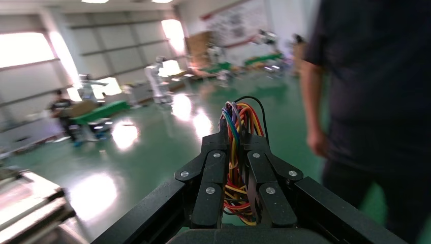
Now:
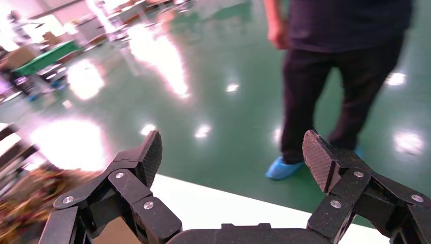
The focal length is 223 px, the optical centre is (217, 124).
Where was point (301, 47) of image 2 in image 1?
[342, 160]
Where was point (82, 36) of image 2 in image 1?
[133, 97]
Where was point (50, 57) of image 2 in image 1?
[103, 112]
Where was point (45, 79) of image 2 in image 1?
[93, 128]
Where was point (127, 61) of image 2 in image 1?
[165, 123]
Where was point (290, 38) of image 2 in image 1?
[330, 150]
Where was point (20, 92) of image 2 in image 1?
[69, 137]
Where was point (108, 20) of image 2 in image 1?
[158, 86]
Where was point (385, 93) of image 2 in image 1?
out of view
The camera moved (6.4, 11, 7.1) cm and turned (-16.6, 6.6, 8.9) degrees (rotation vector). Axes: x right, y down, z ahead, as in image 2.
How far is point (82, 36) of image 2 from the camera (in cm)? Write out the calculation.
Same point in image 1: (133, 97)
Lens distortion: small
Without the rotation = (133, 97) rotated by (16.6, -6.6, -8.9) degrees = (85, 42)
Disparity in y = 42 - 36 = 6 px, too small to triangulate
Depth by eye ≈ 555.3 cm
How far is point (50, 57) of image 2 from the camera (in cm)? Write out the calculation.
Same point in image 1: (103, 112)
Lens distortion: small
Without the rotation = (103, 112) rotated by (16.6, -6.6, -8.9) degrees = (56, 64)
Disparity in y = 64 - 57 = 7 px, too small to triangulate
Depth by eye ≈ 407.1 cm
